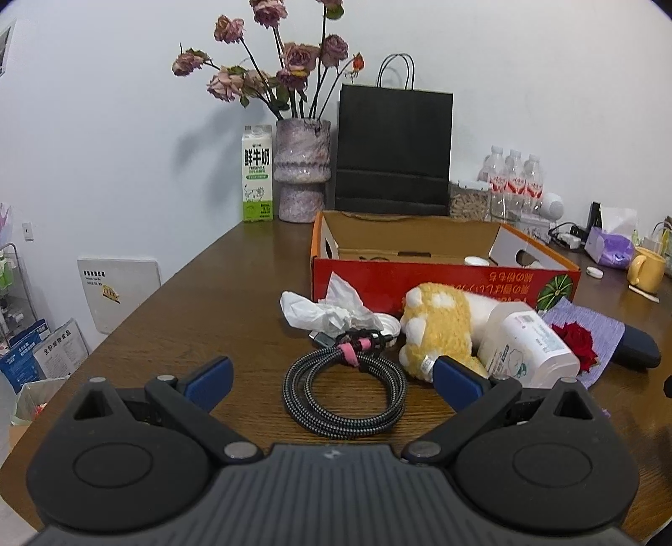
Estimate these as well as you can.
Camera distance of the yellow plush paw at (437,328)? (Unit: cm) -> 22.4
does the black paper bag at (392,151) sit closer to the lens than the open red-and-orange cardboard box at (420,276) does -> No
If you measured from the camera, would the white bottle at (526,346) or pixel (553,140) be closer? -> white bottle at (526,346)
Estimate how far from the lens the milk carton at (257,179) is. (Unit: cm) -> 69.6
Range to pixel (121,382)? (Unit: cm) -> 21.9
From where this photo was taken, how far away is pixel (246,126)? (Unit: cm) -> 66.8
